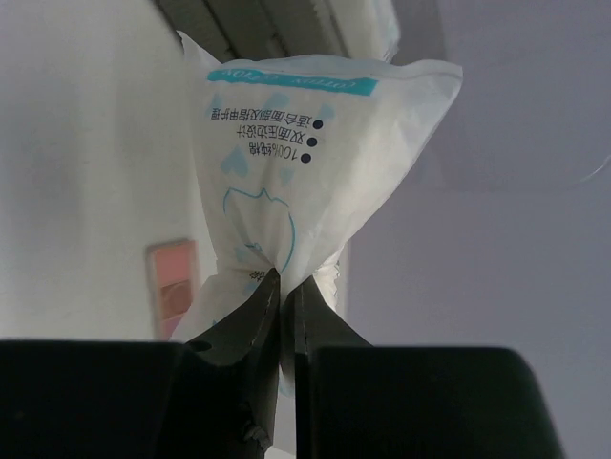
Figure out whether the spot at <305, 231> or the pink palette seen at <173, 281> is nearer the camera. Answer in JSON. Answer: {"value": "spot at <305, 231>"}
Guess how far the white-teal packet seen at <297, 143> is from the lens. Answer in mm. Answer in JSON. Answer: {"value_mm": 127}
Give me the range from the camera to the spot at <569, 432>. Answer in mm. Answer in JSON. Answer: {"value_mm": 442}
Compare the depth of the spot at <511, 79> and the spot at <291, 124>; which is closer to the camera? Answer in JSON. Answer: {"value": "spot at <291, 124>"}
